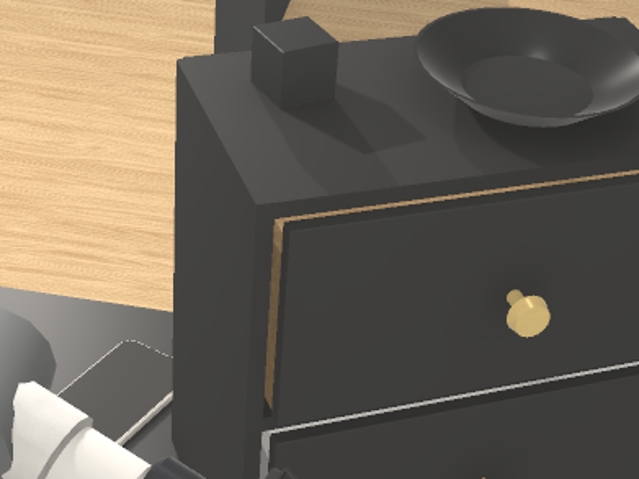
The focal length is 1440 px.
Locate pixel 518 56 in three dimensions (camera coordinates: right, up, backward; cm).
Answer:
(13.9, 12.8, -100.3)

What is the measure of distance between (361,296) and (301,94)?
142 millimetres

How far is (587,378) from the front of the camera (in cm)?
100.3

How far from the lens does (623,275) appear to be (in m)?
0.948

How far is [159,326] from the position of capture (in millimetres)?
1284

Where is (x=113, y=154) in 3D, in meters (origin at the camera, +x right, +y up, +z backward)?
(-0.389, 0.161, -2.735)

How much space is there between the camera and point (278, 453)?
0.933m

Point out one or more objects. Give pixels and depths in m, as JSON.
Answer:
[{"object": "plate", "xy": [531, 64], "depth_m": 0.994}, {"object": "block", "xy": [294, 61], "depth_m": 0.911}]

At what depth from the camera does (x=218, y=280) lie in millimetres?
943

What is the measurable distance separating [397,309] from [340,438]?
0.343 ft

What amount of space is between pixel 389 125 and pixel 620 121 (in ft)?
0.509

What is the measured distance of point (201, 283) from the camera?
98.9cm

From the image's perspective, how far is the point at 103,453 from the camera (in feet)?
2.856

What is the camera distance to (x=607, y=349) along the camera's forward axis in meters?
0.983
